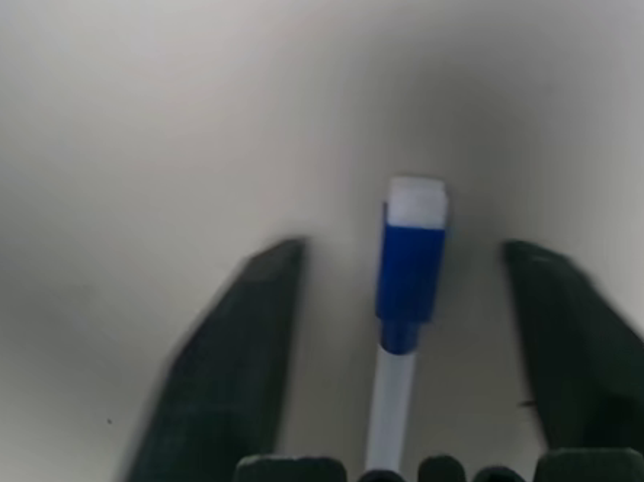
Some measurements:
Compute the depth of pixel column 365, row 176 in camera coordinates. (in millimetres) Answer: ~121 millimeters
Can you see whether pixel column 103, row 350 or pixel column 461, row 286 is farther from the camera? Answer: pixel column 103, row 350
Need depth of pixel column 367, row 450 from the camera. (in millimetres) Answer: ~163 millimeters
